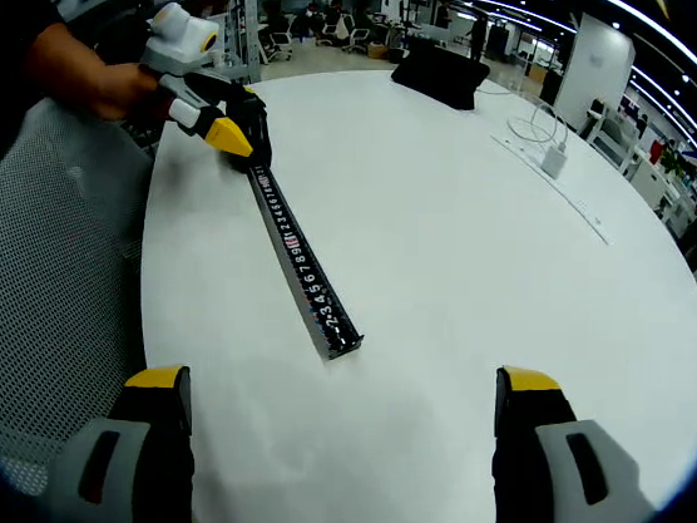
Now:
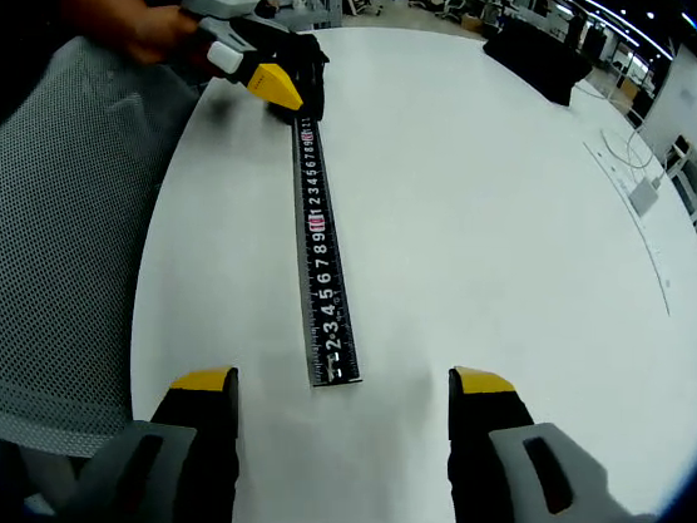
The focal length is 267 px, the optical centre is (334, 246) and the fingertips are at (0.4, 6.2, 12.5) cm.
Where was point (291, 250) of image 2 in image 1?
[279, 280]
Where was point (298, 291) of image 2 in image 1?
[298, 311]
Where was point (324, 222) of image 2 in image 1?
[297, 240]
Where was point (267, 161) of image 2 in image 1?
[234, 205]
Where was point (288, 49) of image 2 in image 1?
[235, 102]
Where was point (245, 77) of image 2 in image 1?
[202, 130]
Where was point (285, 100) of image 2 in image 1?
[238, 150]
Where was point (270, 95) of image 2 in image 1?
[225, 146]
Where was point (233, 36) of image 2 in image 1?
[189, 93]
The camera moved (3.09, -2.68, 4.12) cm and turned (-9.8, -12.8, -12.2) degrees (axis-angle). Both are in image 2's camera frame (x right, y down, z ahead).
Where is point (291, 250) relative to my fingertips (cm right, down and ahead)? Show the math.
Match in image 1: (279, 280)
Lens distortion: small
Corrected for the turn = (279, 280) rotated by (9.8, 12.8, 12.2) degrees = (338, 228)
Disparity in x = 338 - 291 = 47 px
Pixels from centre = 338 - 334 = 4 px
Depth = (focal length × move right - pixels from centre × move ahead) / disparity = (267 × 3.09 - 4 × 4.12) / 47 = (825.03 - 16.48) / 47 = 808.55 / 47 = 17.2 cm
Right of the camera = (x - centre x) × depth / focal length = (291 - 334) × 17.2 / 267 = -2.8 cm
Down from the camera = (y - centre y) × depth / focal length = (250 - 246) × 17.2 / 267 = 0.3 cm
Offset = (right, down, depth) - fingertips = (-2.8, 0.3, 17.2) - (0.4, 6.2, 12.5) = (-3.2, -5.9, 4.7) cm
Would the fingertips close on that exact spot? no
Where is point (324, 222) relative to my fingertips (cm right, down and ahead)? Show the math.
Match in image 1: (297, 240)
Lens distortion: small
Corrected for the turn = (297, 240) rotated by (9.8, 12.8, 12.2) degrees = (364, 193)
Disparity in x = 364 - 324 = 40 px
Pixels from centre = 364 - 334 = 30 px
Depth = (focal length × move right - pixels from centre × move ahead) / disparity = (267 × 3.09 - 30 × 4.12) / 40 = (825.03 - 123.6) / 40 = 701.43 / 40 = 17.5 cm
Right of the camera = (x - centre x) × depth / focal length = (324 - 334) × 17.5 / 267 = -0.7 cm
Down from the camera = (y - centre y) × depth / focal length = (222 - 246) × 17.5 / 267 = -1.6 cm
Offset = (right, down, depth) - fingertips = (-0.7, -1.6, 17.5) - (0.4, 6.2, 12.5) = (-1.1, -7.8, 5.0) cm
Would the fingertips close on that exact spot? no
